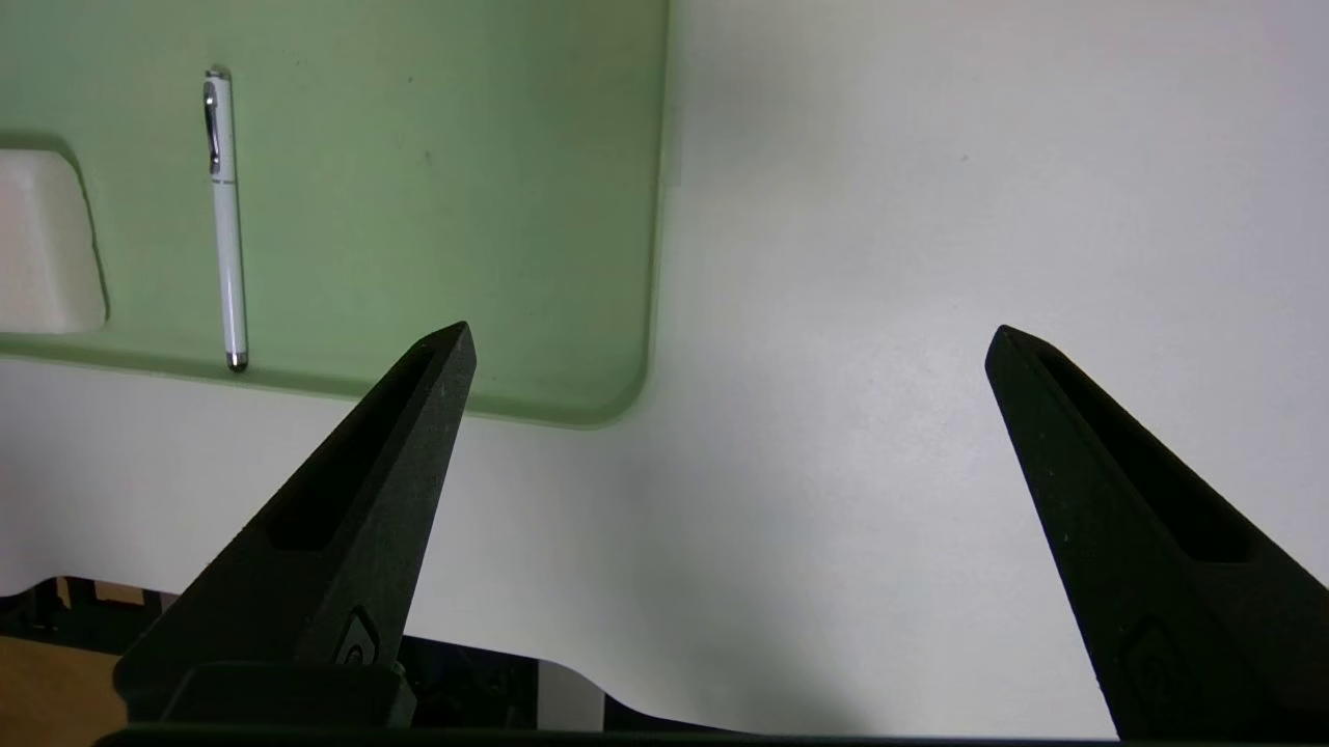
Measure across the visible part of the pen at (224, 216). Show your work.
Physical span ≈ 14.0 cm
Edges: (215, 67), (235, 372)
Span in pixels = √((235 - 215)² + (372 - 67)²) = 306 px
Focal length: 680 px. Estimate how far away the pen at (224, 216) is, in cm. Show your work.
Depth = focal length · physical span / span in pixels = 680 · 14.0 / 306 = 31.1 cm
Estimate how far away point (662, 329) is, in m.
0.306
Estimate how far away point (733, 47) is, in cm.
27.8
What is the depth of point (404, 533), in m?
0.097
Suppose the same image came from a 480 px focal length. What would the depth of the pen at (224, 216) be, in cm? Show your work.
Depth = focal length · physical span / span in pixels = 480 · 14.0 / 306 = 22.0 cm
